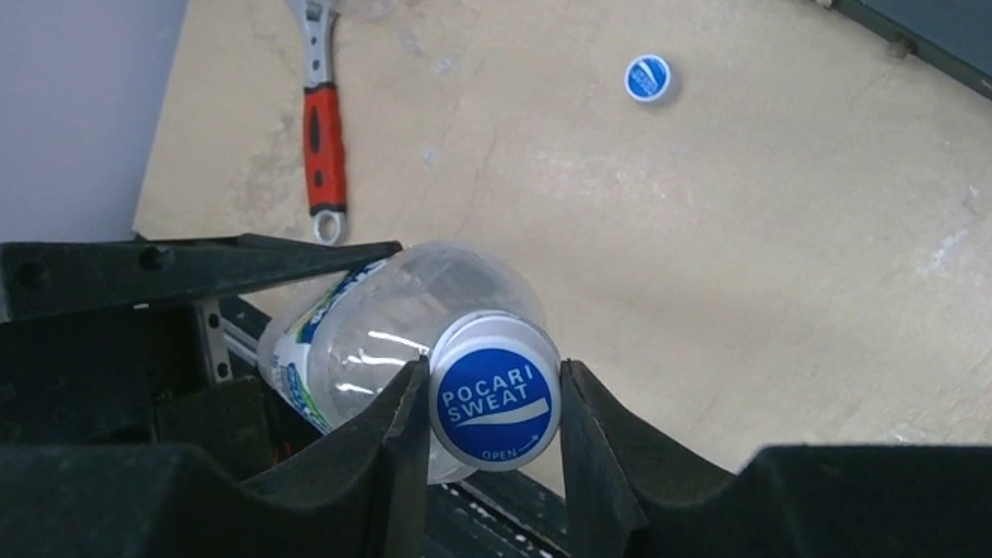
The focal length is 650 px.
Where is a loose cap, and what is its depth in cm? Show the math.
Pixel: (647, 80)
Opposite edges: (649, 54), (649, 103)
Apparent span = 103 − 54 = 49 px
Real span ≈ 3.0 cm
Depth = focal length × real span ÷ apparent span = 650 × 3.0 ÷ 49 = 39.8 cm
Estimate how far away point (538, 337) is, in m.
0.14
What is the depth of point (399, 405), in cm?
11.0
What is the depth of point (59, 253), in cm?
18.8
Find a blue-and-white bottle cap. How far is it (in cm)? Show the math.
Pixel: (496, 408)
Opposite edges: (495, 310), (495, 471)
Apparent span = 471 − 310 = 161 px
Real span ≈ 3.2 cm
Depth = focal length × real span ÷ apparent span = 650 × 3.2 ÷ 161 = 12.9 cm
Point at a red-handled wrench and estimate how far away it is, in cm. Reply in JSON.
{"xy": [323, 139], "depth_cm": 53.0}
